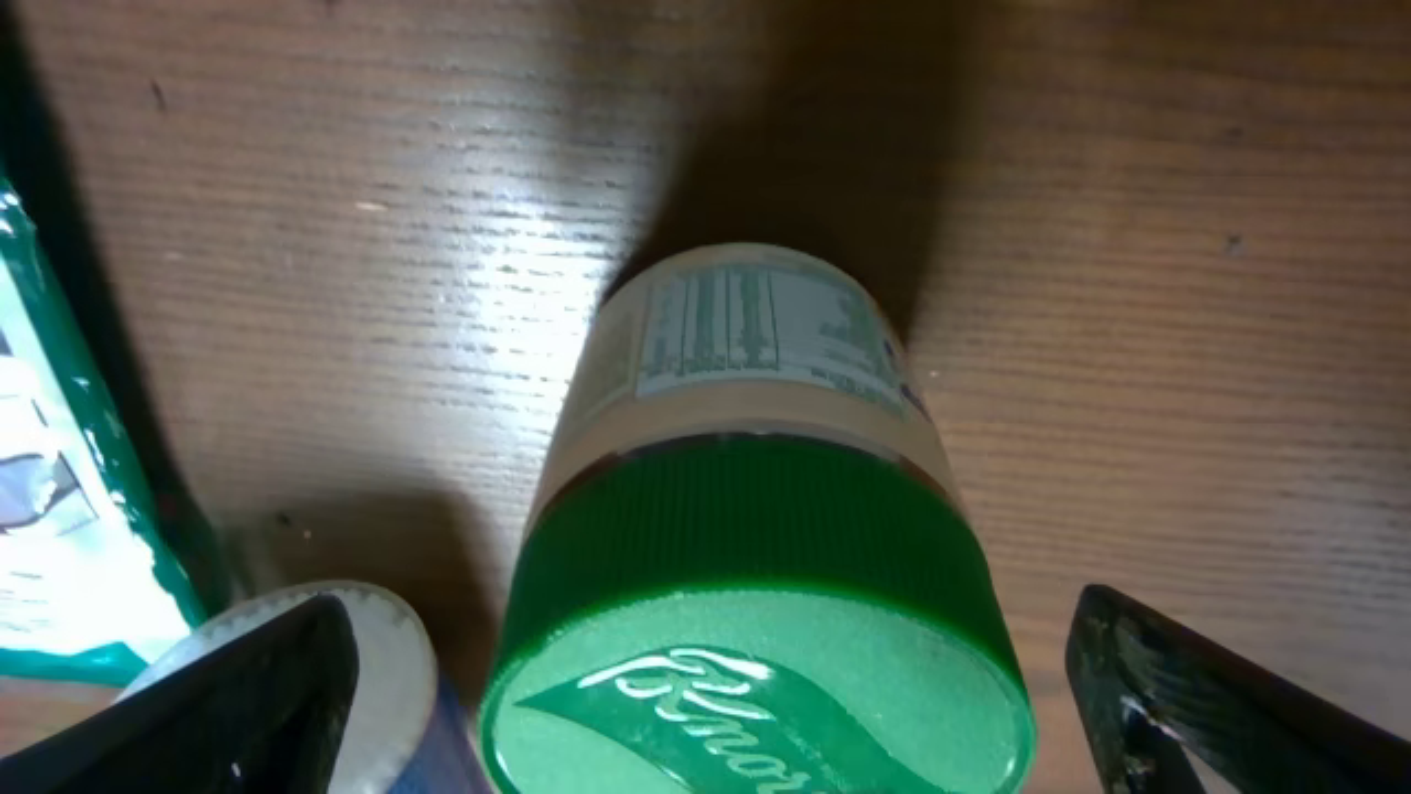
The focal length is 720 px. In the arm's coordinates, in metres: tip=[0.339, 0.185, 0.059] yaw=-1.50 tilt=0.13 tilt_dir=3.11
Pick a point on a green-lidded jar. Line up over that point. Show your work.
Green-lidded jar: pixel (757, 649)
Spot straight below the gripper: (697, 656)
Gap right in the image ≈ 0.006 m
Gap up in the image ≈ 0.019 m
Image right, in the arm's axes = (cos(yaw), sin(yaw)) = (cos(-1.50), sin(-1.50)) = (0.071, -0.997)
Image up, in the arm's axes = (-sin(yaw), cos(yaw)) = (0.997, 0.071)
Move = gap right * image right + gap up * image up = 0.006 * (0.071, -0.997) + 0.019 * (0.997, 0.071) = (0.019, -0.005) m
Target = tip + move = (0.339, 0.185) + (0.019, -0.005) = (0.358, 0.180) m
Length of the move = sqrt(0.019^2 + (-0.005)^2) = 0.01965 m
Lined up already (within 0.02 m)? 0.01965 < 0.02, so yes
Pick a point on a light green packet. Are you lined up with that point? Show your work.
Light green packet: pixel (100, 605)
Spot straight below the gripper: (697, 656)
Gap right in the image ≈ -0.152 m
Gap up in the image ≈ -0.061 m, ignoring height (the point only appears above the landing spot because of the viewpoint)
Image right, in the arm's axes = (cos(yaw), sin(yaw)) = (cos(-1.50), sin(-1.50)) = (0.071, -0.997)
Image up, in the arm's axes = (-sin(yaw), cos(yaw)) = (0.997, 0.071)
Move = gap right * image right + gap up * image up = -0.152 * (0.071, -0.997) + (-0.061) * (0.997, 0.071) = (-0.072, 0.147) m
Target = tip + move = (0.339, 0.185) + (-0.072, 0.147) = (0.267, 0.332) m
Length of the move = sqrt((-0.072)^2 + 0.147^2) = 0.164 m
Lined up (within 0.02 m)? 0.164 >= 0.02, so no
